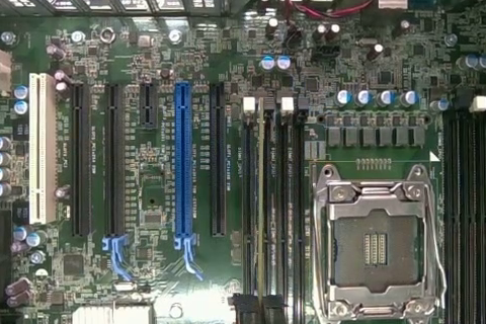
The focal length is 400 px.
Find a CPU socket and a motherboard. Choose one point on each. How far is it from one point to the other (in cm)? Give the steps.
CPU socket: pixel (375, 248), depth ≈ 24.1 cm
Motherboard: pixel (192, 162), depth ≈ 24.0 cm
Offset across the image ≈ 12.2 cm
Depth offset = 24.1 - 24.0 = 0.1 cm
Total distance = √(offset across the image² + depth offset²) = √(12.2² + 0.1²) = 12.2 cm
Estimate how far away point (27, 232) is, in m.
0.23
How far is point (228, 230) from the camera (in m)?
0.24
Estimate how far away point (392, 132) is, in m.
0.24
